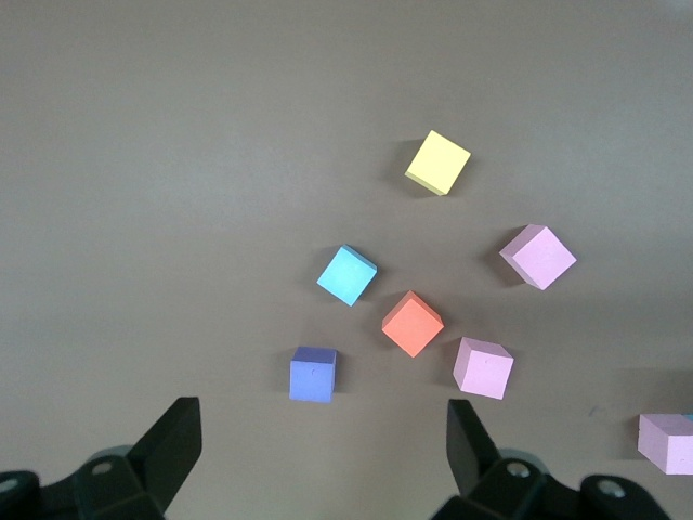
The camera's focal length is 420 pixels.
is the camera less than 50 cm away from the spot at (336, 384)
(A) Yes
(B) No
(B) No
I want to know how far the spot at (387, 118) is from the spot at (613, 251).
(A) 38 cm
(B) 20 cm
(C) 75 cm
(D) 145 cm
(A) 38 cm
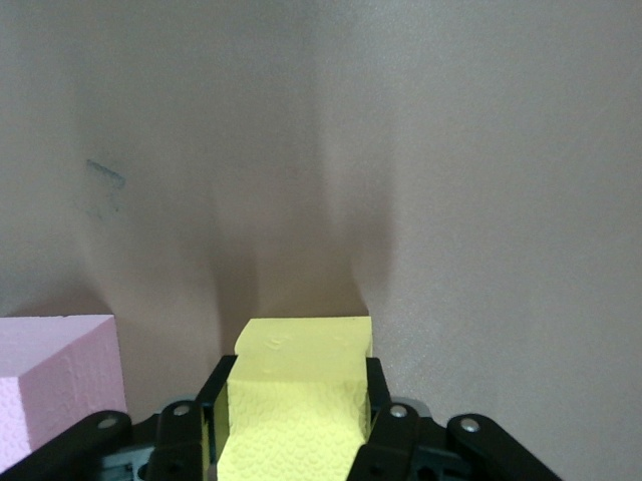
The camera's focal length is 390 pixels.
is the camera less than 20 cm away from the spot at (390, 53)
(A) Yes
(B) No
(A) Yes
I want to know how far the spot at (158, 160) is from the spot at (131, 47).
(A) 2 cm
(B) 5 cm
(B) 5 cm
